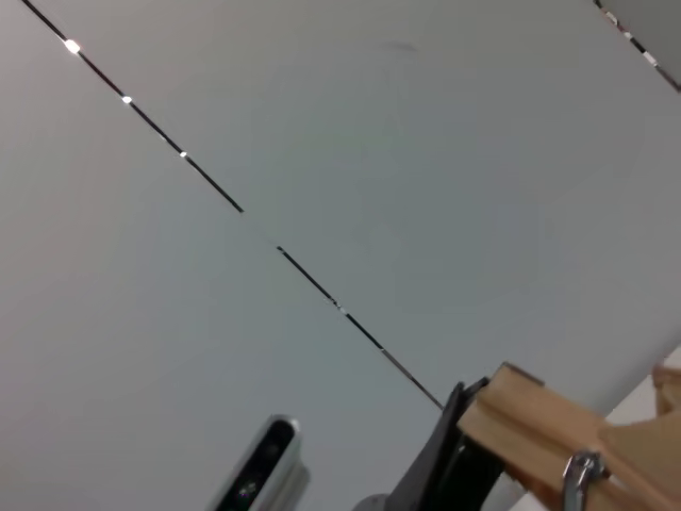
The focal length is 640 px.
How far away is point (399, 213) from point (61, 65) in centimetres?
38.3

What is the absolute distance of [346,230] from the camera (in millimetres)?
689

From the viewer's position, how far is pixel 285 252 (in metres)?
0.695

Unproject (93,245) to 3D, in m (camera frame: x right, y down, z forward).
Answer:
(-0.273, -0.013, 0.696)

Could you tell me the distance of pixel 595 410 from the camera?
2.311 feet

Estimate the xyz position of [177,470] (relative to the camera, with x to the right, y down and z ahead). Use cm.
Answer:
(-19.1, 23.8, 72.6)

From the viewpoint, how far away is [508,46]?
661 mm

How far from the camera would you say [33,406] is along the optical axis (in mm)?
718

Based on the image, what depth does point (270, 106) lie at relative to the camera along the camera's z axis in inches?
26.54

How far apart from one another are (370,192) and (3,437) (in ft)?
1.607

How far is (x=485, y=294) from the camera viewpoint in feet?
2.277

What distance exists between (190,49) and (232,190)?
149 mm

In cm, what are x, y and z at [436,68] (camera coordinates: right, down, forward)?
(9.1, -19.4, 66.5)

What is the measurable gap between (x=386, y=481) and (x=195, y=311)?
284mm

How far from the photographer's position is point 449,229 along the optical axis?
2.251 ft

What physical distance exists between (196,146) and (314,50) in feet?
0.520

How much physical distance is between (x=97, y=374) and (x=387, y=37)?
0.476 meters

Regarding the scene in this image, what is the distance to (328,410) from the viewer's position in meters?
0.715
